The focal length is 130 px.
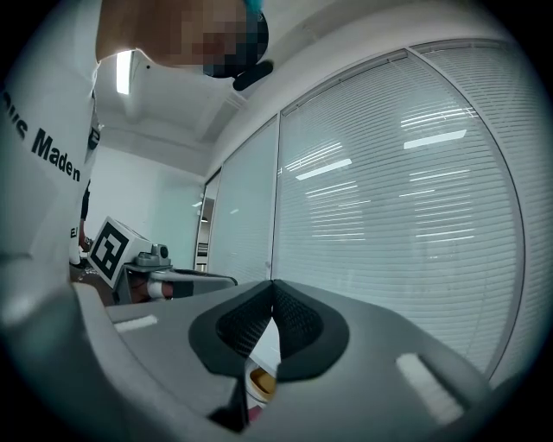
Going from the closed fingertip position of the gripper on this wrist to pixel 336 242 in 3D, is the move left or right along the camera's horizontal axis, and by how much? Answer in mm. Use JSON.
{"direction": "right", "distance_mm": 279}

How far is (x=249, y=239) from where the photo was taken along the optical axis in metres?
1.018

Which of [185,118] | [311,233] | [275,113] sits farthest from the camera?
[185,118]

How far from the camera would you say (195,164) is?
2.622 metres

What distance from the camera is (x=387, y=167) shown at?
0.429 metres

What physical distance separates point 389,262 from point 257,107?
2.138m

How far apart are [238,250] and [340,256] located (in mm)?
868

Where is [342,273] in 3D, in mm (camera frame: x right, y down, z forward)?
(284, 236, 494)

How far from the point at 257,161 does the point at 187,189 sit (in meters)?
2.177

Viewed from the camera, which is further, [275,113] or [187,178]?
[187,178]

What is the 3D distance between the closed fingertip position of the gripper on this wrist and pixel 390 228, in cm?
52.9

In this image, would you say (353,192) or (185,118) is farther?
(185,118)

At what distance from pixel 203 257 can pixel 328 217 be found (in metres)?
2.729

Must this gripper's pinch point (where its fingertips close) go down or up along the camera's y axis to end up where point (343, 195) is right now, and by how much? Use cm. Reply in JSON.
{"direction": "up", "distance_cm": 15.7}

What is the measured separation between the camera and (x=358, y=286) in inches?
17.21

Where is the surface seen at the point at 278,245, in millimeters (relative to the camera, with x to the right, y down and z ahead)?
(18, 169, 779)

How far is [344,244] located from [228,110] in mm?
3072

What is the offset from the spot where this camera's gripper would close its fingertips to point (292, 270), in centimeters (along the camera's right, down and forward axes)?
(9.7, 23.3, 56.5)

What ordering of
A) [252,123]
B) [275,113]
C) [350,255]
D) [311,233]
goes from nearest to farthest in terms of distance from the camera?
[350,255]
[311,233]
[275,113]
[252,123]

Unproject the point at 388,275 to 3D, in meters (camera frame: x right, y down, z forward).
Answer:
(0.415, 0.214, 0.368)

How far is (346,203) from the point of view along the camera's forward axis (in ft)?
1.794

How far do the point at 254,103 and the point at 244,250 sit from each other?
6.867 ft

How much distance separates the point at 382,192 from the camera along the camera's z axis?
438 millimetres

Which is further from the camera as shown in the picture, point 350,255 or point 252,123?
point 252,123

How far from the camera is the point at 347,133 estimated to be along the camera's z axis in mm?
578

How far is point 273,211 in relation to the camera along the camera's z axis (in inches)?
33.99

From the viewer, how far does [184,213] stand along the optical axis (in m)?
2.398
